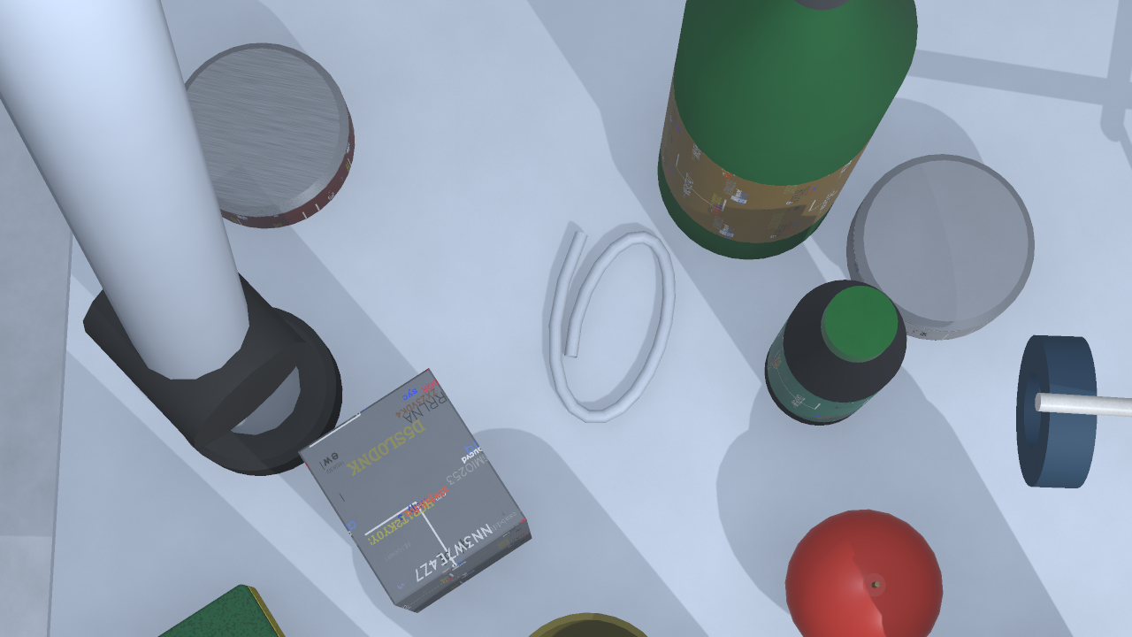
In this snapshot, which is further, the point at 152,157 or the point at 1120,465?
the point at 1120,465

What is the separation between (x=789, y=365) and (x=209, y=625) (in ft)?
0.947

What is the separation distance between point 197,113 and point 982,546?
424 mm

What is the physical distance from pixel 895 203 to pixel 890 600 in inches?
7.41

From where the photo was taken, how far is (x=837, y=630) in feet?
2.972

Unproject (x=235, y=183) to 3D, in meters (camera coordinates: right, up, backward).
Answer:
(-0.155, 0.063, -0.963)

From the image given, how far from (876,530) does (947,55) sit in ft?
0.816

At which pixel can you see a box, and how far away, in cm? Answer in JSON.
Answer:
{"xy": [416, 494], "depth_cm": 84.2}

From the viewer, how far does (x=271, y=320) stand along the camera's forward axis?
79.1cm

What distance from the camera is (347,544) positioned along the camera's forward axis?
969mm

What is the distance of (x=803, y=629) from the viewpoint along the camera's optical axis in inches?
36.32

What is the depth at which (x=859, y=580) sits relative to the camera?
90.1cm

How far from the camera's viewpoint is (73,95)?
478 millimetres

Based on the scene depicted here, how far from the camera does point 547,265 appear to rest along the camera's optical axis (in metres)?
0.992

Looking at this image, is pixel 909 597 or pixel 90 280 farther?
pixel 90 280

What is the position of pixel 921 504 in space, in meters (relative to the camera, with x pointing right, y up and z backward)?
(0.169, -0.088, -0.972)

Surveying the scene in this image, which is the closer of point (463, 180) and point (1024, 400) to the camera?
point (1024, 400)

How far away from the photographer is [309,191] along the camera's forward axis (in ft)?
3.159
